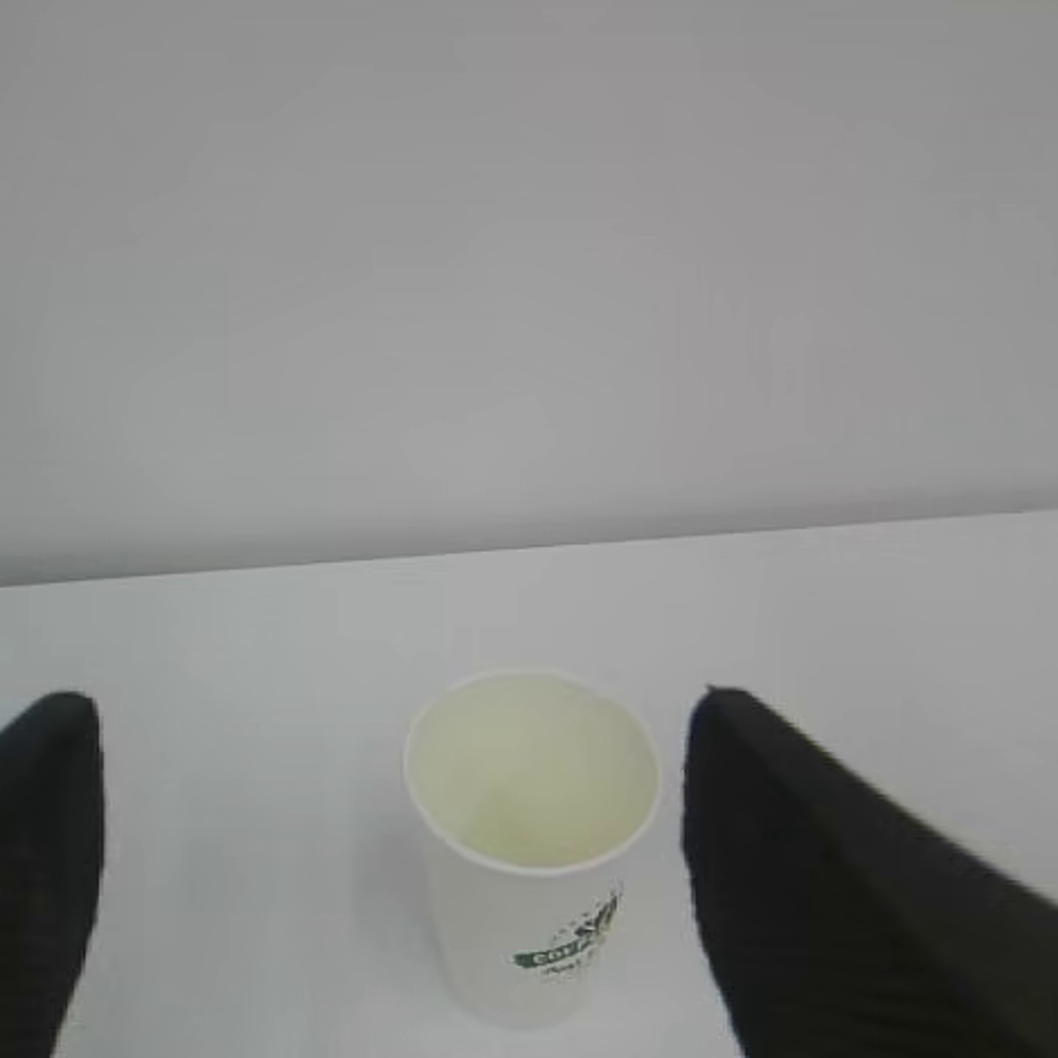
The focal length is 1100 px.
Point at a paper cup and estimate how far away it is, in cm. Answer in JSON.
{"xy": [532, 775], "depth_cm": 42.6}
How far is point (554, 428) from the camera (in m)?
0.626
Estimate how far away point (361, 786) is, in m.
0.507
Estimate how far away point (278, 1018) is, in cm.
41.9
